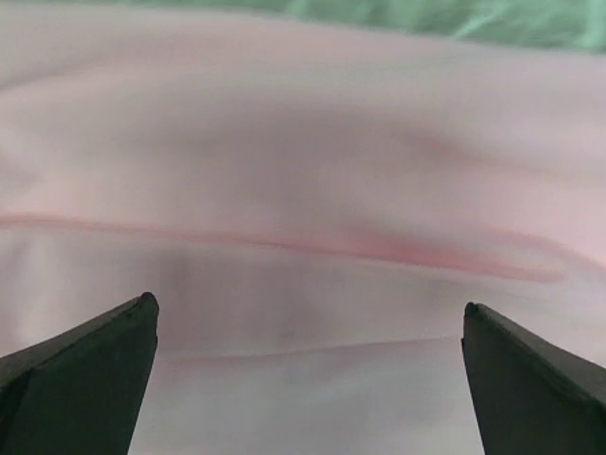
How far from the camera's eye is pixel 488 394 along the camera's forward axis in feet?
0.40

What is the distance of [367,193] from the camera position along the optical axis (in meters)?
0.20

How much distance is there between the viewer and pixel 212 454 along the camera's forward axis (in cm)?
20.6

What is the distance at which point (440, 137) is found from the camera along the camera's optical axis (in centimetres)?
20.5

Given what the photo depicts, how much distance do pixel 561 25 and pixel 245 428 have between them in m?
0.20

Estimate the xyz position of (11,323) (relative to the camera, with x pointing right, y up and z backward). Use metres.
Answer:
(-0.099, -0.033, -0.184)

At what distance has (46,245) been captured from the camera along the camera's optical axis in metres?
0.18

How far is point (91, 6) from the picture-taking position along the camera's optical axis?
175mm

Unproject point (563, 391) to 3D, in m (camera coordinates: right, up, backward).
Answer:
(0.042, -0.027, -0.083)

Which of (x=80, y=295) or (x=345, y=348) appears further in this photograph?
(x=345, y=348)

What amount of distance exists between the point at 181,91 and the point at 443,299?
0.423ft

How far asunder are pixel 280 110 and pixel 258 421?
12.0 cm

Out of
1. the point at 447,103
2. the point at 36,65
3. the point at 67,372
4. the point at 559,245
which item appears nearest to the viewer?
the point at 67,372

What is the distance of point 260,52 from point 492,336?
12.4 centimetres

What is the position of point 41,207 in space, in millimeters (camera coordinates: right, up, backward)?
(-87, 7, -181)

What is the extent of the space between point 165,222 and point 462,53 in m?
0.13

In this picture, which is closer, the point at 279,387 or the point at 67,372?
the point at 67,372

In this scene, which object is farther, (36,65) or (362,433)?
(362,433)

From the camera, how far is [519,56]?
207mm

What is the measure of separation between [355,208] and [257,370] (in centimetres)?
7.3

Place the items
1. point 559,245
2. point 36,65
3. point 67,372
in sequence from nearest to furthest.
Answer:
point 67,372
point 36,65
point 559,245

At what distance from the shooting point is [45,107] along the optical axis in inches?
6.95

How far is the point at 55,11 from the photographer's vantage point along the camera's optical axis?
17.3cm
